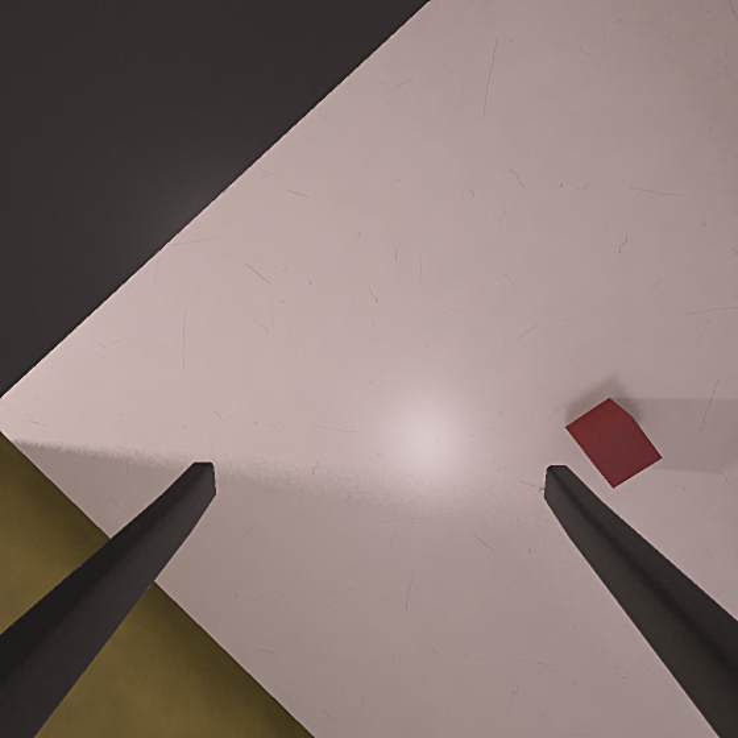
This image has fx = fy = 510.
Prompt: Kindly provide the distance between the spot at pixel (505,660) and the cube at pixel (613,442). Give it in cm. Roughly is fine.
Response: Best guess: 29 centimeters.

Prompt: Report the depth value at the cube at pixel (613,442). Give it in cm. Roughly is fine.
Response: Approximately 43 centimeters.

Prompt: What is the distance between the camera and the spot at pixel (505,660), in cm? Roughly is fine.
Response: I'd estimate 55 centimeters.

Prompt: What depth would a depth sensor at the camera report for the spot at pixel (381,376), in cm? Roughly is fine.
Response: Approximately 47 centimeters.

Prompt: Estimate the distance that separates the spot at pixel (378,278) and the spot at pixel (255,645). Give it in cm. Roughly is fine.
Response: ~43 centimeters

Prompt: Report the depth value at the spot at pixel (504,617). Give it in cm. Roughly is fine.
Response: The camera is 54 centimeters from the spot at pixel (504,617).

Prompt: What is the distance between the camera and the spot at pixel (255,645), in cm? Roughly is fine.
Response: Roughly 56 centimeters from the viewpoint.

